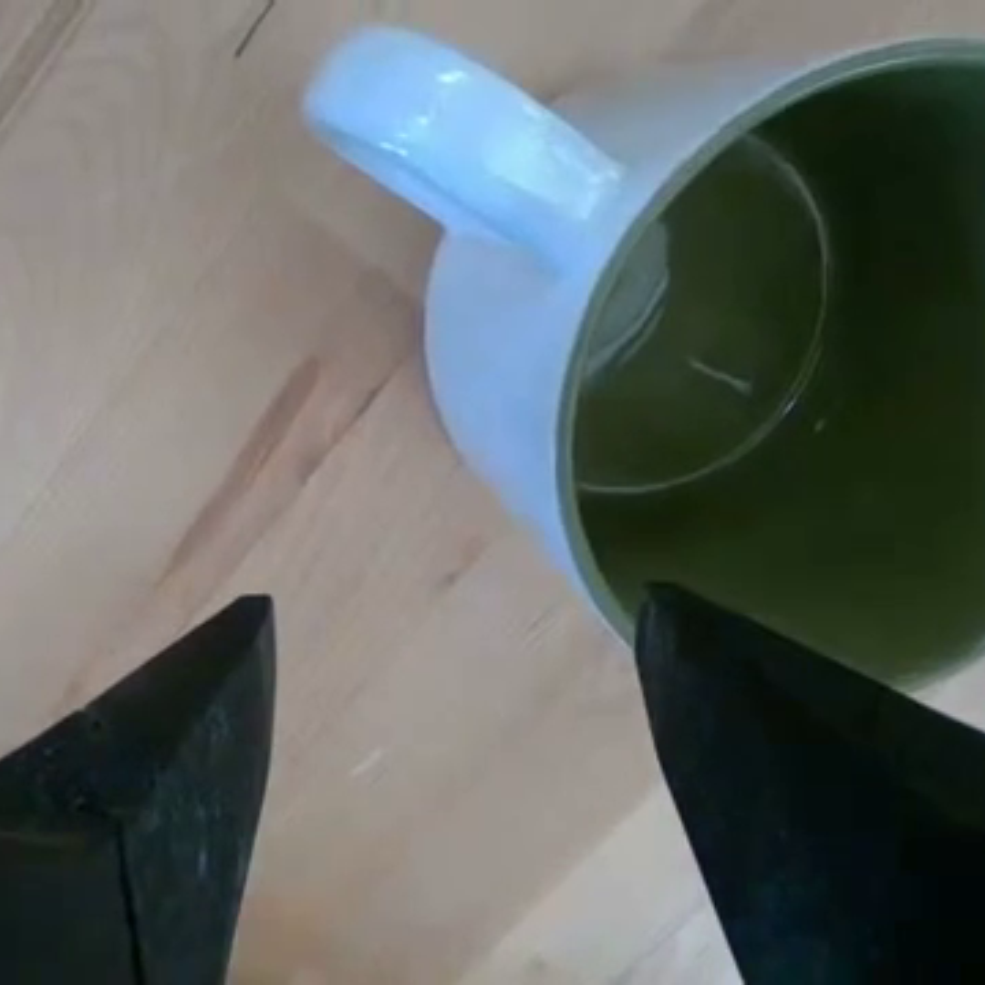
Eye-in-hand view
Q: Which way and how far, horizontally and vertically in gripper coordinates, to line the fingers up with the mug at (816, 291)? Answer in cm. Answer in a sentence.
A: Aligning the claw with the mug at (816, 291) in gripper coordinates takes 9.0 cm to the right and 2.9 cm up.
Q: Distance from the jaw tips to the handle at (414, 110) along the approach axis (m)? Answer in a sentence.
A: The forward offset of the handle at (414, 110) from the gripper's fingertips along the gripper's pointing direction is 0.025 m.
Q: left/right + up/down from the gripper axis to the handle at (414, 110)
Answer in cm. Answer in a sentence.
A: The alignment correction needed for the handle at (414, 110) in the tool frame is 0.4 cm to the left and 6.1 cm up.
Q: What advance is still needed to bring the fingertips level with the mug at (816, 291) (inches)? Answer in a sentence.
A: The forward distance from the fingertips along the approach axis to the mug at (816, 291) is 4.2 in.
